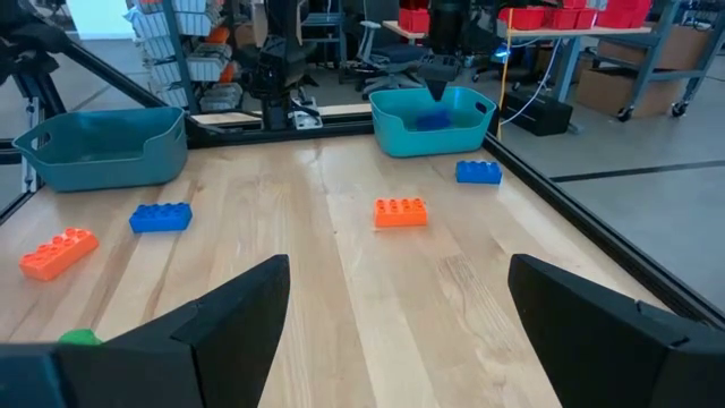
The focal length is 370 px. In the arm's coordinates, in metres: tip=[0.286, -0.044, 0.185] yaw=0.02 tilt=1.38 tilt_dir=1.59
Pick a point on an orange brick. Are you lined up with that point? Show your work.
Orange brick: pixel (59, 254)
Spot straight below the gripper: below the image
Offset right in the image ≈ -0.332 m
Offset up in the image ≈ 0.214 m
Image right, in the arm's axes = (cos(yaw), sin(yaw)) = (cos(0.02), sin(0.02)) = (1.000, 0.020)
Image up, in the arm's axes = (-sin(yaw), cos(yaw)) = (-0.020, 1.000)
Move = offset right · image right + offset up · image up = -0.332 · (1.000, 0.020) + 0.214 · (-0.020, 1.000) = (-0.336, 0.207) m
New position = tip + move = (0.286, -0.044) + (-0.336, 0.207) = (-0.050, 0.163) m
Length of the move = √((-0.336)² + 0.207²) = 0.395 m
Lined up (within 0.02 m)? 0.395 ≥ 0.02, so no
